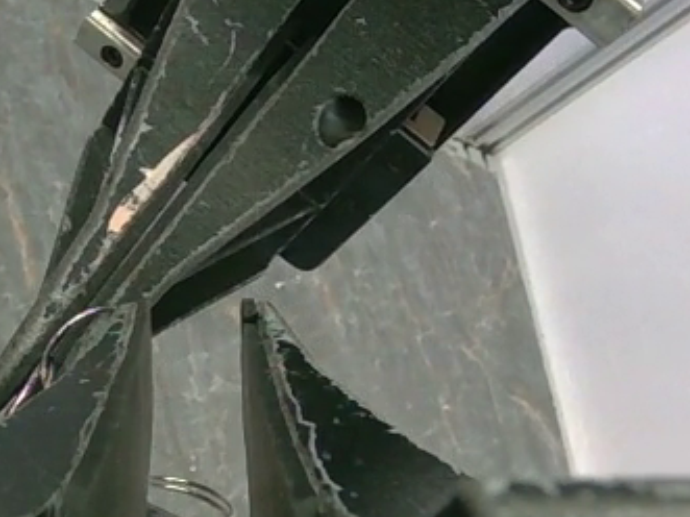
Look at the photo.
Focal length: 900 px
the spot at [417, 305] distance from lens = 840 mm
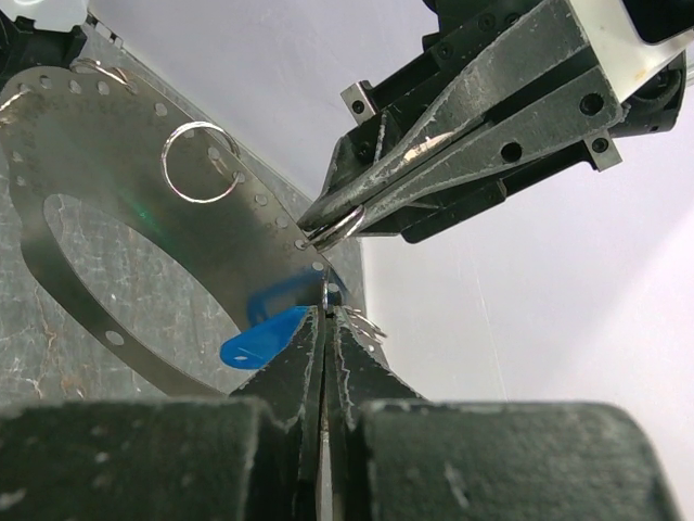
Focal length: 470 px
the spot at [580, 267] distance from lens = 814 mm
